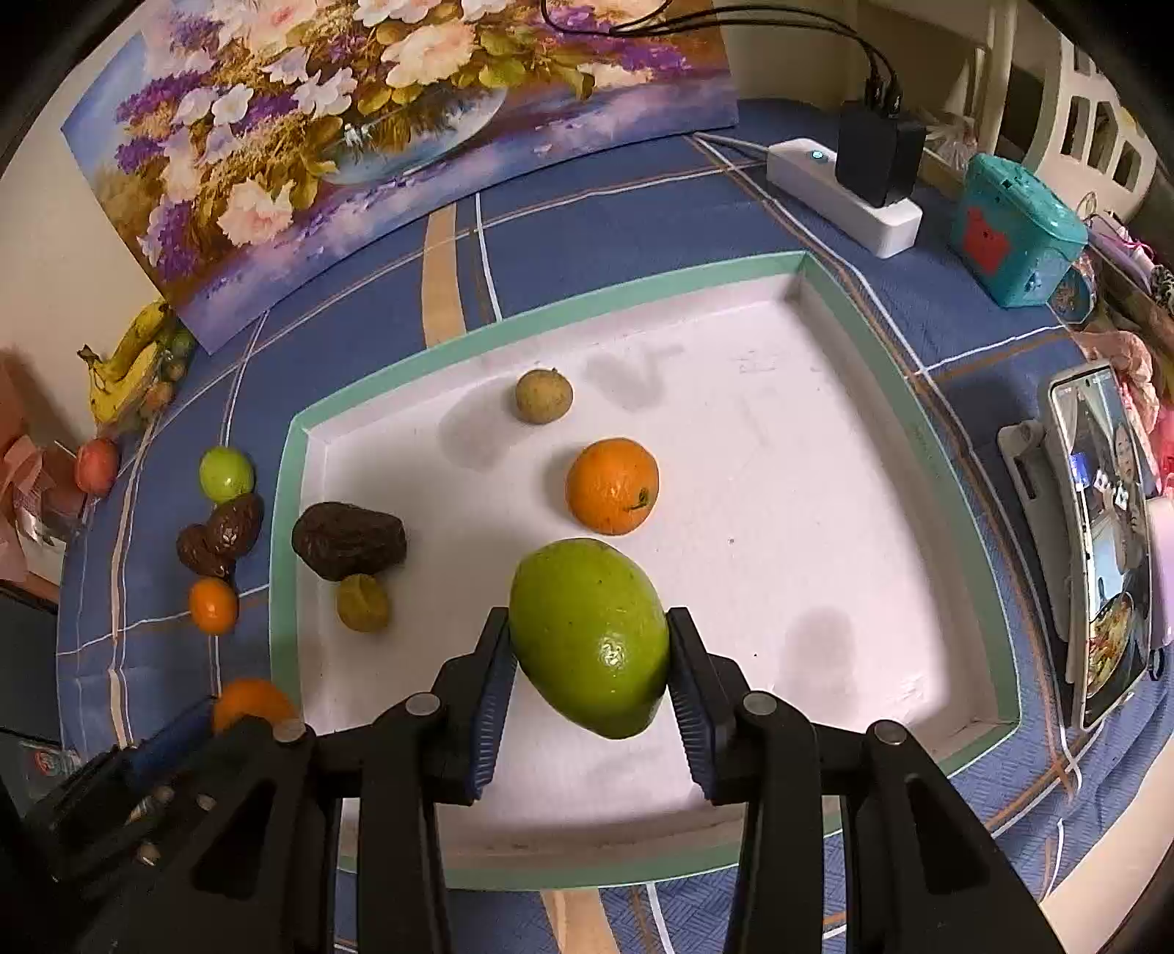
If you stood where the camera is, facing the same way, which way, left or right, would you turn your head to look straight at the tray @ (813, 531)?
right

Would the centre of the photo get closer to the tray @ (813, 531) if the tray @ (813, 531) were nudged slightly leftward?
yes

Which direction, right or left, would the large dark fruit @ (340, 541) need to go to end up on the other side of the big green fruit @ (588, 630) as seen by the camera?
right

